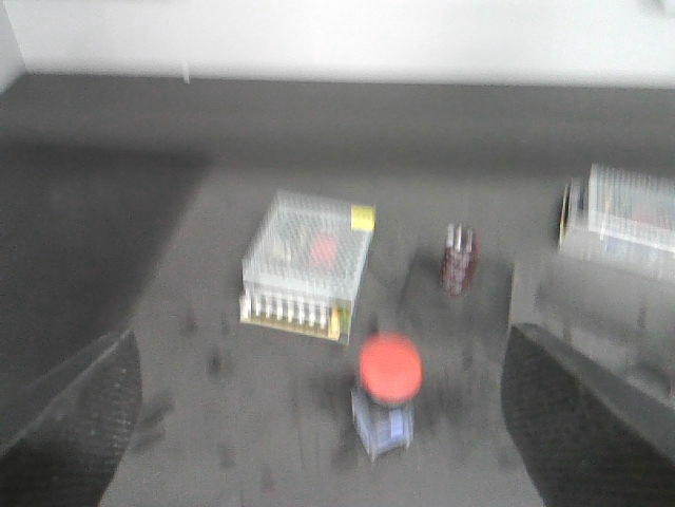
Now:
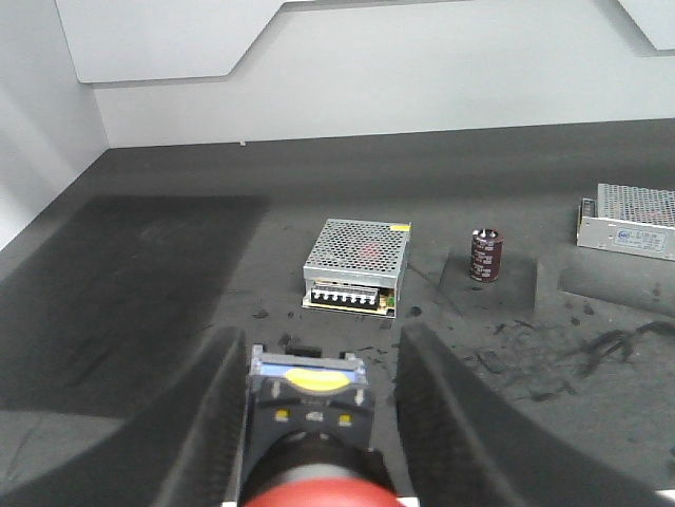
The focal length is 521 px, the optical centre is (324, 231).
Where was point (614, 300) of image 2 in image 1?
[596, 331]
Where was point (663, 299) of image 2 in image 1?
[649, 332]
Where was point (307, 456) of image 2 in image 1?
out of view
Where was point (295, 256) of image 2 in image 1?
[237, 245]
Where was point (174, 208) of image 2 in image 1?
[96, 165]
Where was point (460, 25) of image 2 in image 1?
out of view
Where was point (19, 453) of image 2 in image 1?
out of view
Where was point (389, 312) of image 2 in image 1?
[342, 337]
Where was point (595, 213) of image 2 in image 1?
[584, 219]
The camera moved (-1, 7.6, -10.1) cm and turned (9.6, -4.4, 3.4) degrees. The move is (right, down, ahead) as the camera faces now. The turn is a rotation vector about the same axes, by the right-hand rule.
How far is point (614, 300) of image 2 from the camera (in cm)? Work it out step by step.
Same point in image 1: (596, 331)
Lens distortion: small
With the camera's turn undone = (596, 331) rotated by (-9.6, 4.4, -3.4) degrees = (672, 413)
Shift in y = 413 − 300 = 113 px
Pixels from centre = 413 − 231 = 182 px
Depth = (focal length × move down − pixels from centre × move ahead) / shift = (521 × 7.6 − 182 × (-10.1)) / 113 = (3959.6 − (-1838.2)) / 113 = 5797.8 / 113 = 51.3 cm
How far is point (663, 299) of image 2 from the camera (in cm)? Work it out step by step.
Same point in image 1: (649, 332)
Lens distortion: small
With the camera's turn undone = (649, 332) rotated by (-9.6, 4.4, -3.4) degrees = (734, 412)
Shift in y = 412 − 299 = 113 px
Pixels from centre = 412 − 231 = 181 px
Depth = (focal length × move down − pixels from centre × move ahead) / shift = (521 × 7.6 − 181 × (-10.1)) / 113 = (3959.6 − (-1828.1)) / 113 = 5787.7 / 113 = 51.2 cm
